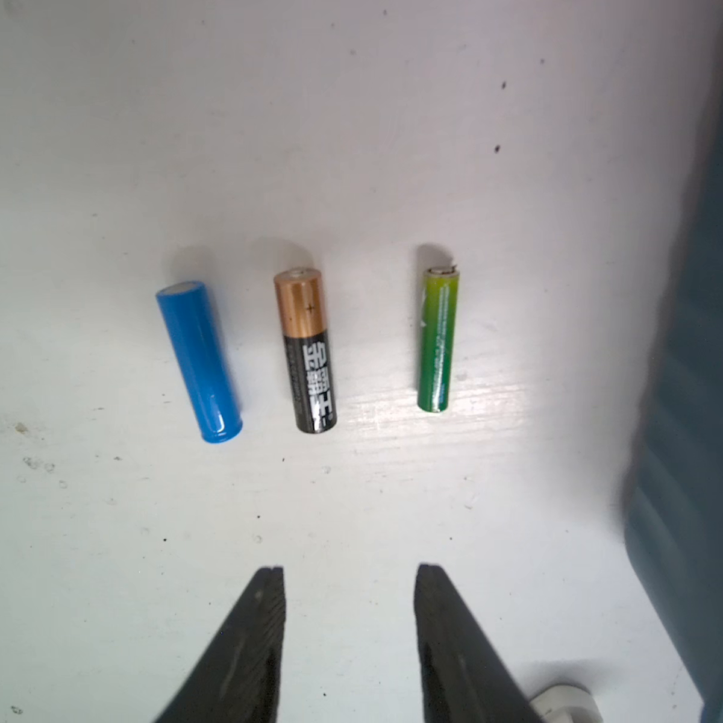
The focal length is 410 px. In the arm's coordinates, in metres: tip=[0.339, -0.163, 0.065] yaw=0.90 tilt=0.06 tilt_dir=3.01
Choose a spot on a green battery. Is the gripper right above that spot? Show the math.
Green battery: at (441, 277)
Going straight down, the gripper lands at: (360, 440)
Offset right in the image ≈ 0.023 m
Offset up in the image ≈ 0.058 m
Image right, in the arm's axes = (cos(yaw), sin(yaw)) = (cos(0.90), sin(0.90)) = (0.622, 0.783)
Image up, in the arm's axes = (-sin(yaw), cos(yaw)) = (-0.783, 0.622)
Move = offset right * image right + offset up * image up = 0.023 * (0.622, 0.783) + 0.058 * (-0.783, 0.622) = (-0.031, 0.054) m
New position = tip + move = (0.339, -0.163) + (-0.031, 0.054) = (0.308, -0.109) m
Length of the move = sqrt((-0.031)^2 + 0.054^2) = 0.062 m
Lined up (within 0.02 m)? 0.062 >= 0.02, so no
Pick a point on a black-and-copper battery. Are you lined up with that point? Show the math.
Black-and-copper battery: at (301, 282)
Going straight down, the gripper lands at: (360, 440)
Offset right in the image ≈ -0.015 m
Offset up in the image ≈ 0.057 m
Image right, in the arm's axes = (cos(yaw), sin(yaw)) = (cos(0.90), sin(0.90)) = (0.622, 0.783)
Image up, in the arm's axes = (-sin(yaw), cos(yaw)) = (-0.783, 0.622)
Move = offset right * image right + offset up * image up = -0.015 * (0.622, 0.783) + 0.057 * (-0.783, 0.622) = (-0.054, 0.024) m
New position = tip + move = (0.339, -0.163) + (-0.054, 0.024) = (0.285, -0.139) m
Length of the move = sqrt((-0.054)^2 + 0.024^2) = 0.059 m
Lined up (within 0.02 m)? 0.059 >= 0.02, so no
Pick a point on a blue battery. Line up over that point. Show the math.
Blue battery: at (185, 305)
Going straight down, the gripper lands at: (360, 440)
Offset right in the image ≈ -0.048 m
Offset up in the image ≈ 0.051 m
Image right, in the arm's axes = (cos(yaw), sin(yaw)) = (cos(0.90), sin(0.90)) = (0.622, 0.783)
Image up, in the arm's axes = (-sin(yaw), cos(yaw)) = (-0.783, 0.622)
Move = offset right * image right + offset up * image up = -0.048 * (0.622, 0.783) + 0.051 * (-0.783, 0.622) = (-0.070, -0.006) m
New position = tip + move = (0.339, -0.163) + (-0.070, -0.006) = (0.269, -0.169) m
Length of the move = sqrt((-0.070)^2 + (-0.006)^2) = 0.070 m
Lined up before the move (within 0.02 m)? 0.070 >= 0.02, so no
